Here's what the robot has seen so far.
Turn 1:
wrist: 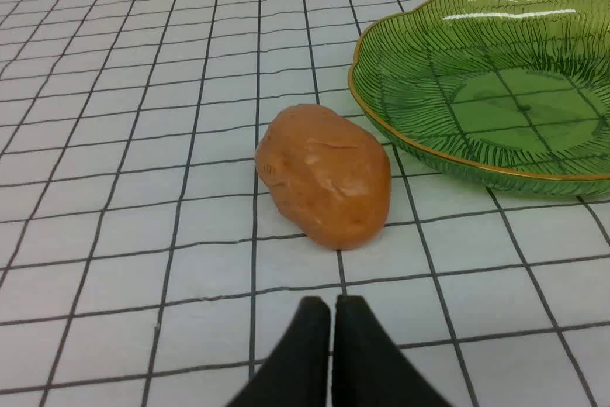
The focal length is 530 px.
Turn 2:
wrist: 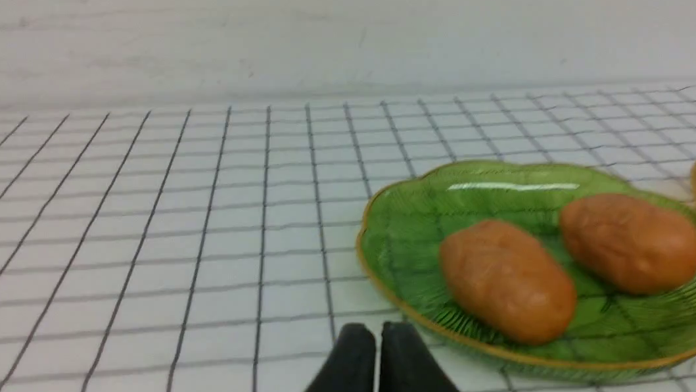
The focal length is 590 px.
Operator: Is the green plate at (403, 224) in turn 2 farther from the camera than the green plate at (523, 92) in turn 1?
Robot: yes
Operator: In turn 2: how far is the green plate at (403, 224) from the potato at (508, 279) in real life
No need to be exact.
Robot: approximately 0.14 m
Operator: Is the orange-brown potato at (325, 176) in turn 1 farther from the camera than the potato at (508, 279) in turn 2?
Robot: no
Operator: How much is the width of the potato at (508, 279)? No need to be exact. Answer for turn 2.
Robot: approximately 0.06 m
